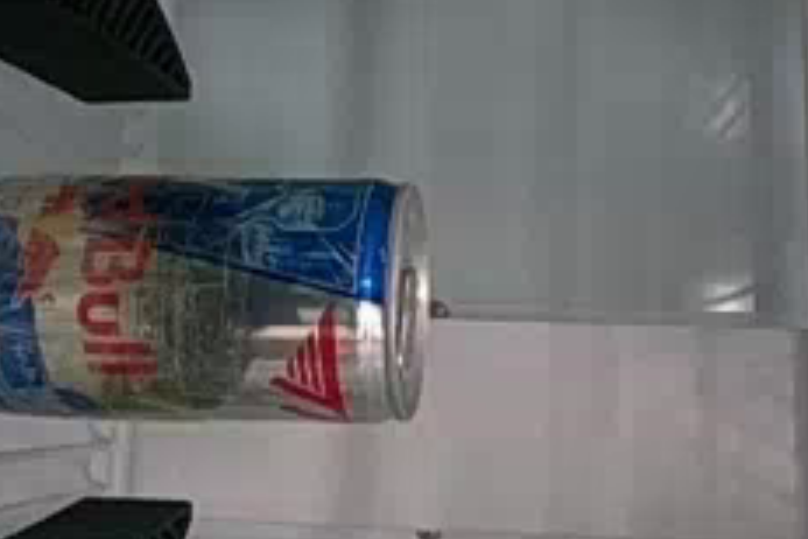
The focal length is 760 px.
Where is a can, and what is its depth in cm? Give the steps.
Pixel: (166, 299)
Endpoints: (126, 414), (131, 179)
Apparent size = sqrt((131 - 126)^2 + (414 - 179)^2) = 235 px
Real size: about 4.7 cm
Distance from the camera = focal length * real size / apparent size = 760 * 4.7 / 235 = 15.2 cm
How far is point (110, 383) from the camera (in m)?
0.15
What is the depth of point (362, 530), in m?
0.30
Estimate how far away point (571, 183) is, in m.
0.31
